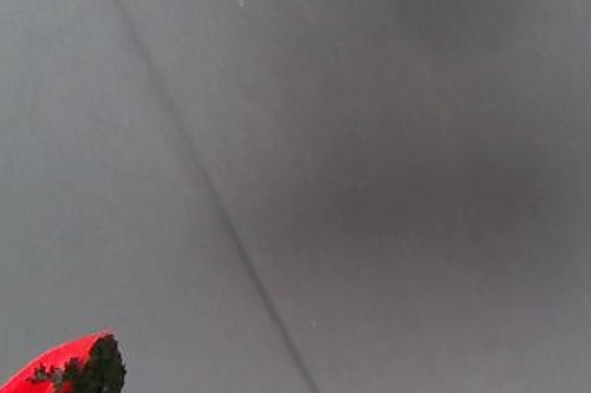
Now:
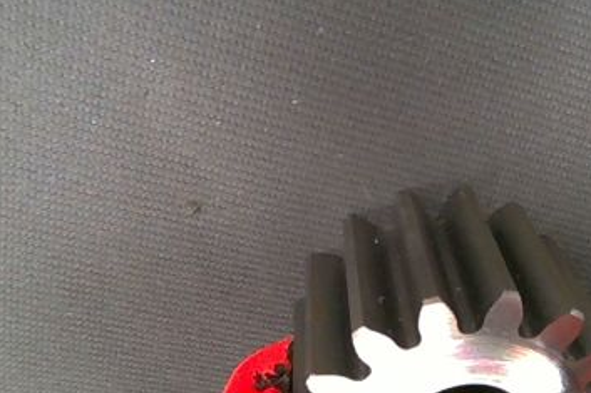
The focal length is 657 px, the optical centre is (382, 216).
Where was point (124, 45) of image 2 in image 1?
out of view
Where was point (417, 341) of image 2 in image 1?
out of view
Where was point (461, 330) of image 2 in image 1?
out of view
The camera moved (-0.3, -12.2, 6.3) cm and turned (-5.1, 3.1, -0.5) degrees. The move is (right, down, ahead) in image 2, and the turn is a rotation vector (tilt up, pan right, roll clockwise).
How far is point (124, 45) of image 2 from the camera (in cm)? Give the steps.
Same point in image 1: out of view, so can't triangulate
Estimated depth ≈ 7.9 cm
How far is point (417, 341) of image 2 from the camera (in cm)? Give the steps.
Same point in image 1: out of view, so can't triangulate
Estimated depth ≈ 7.3 cm
